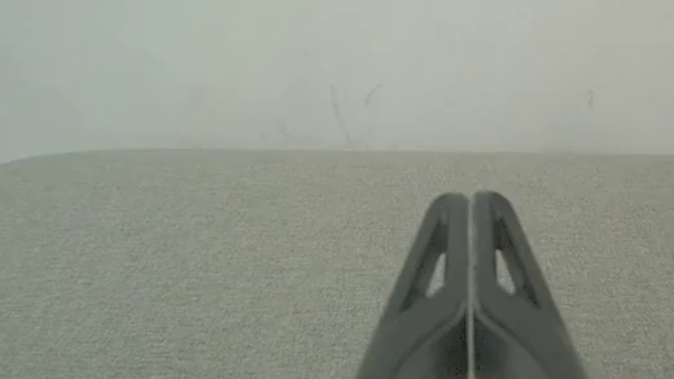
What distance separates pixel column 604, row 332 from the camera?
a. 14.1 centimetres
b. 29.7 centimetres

b. 29.7 centimetres

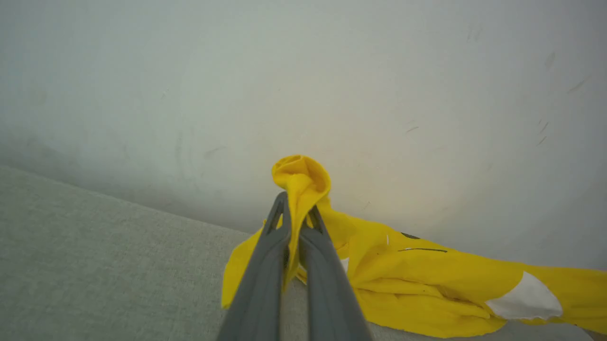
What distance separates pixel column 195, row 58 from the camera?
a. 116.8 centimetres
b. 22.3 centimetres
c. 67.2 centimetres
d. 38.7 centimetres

b. 22.3 centimetres

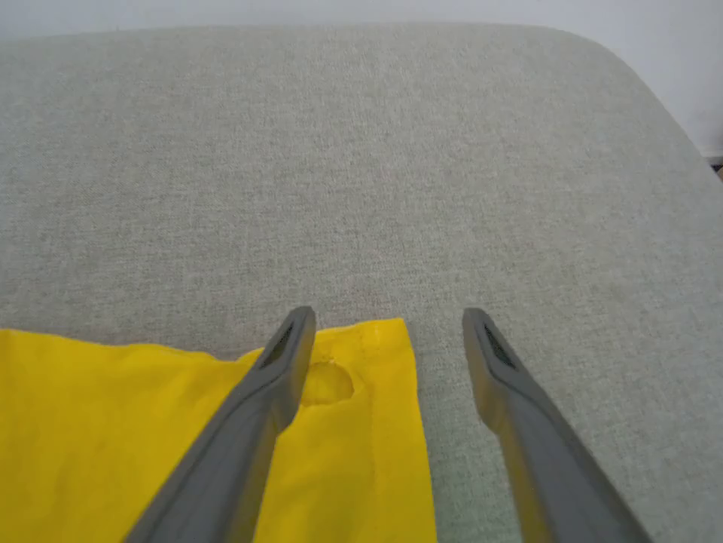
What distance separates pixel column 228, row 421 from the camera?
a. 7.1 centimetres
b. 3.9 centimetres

a. 7.1 centimetres

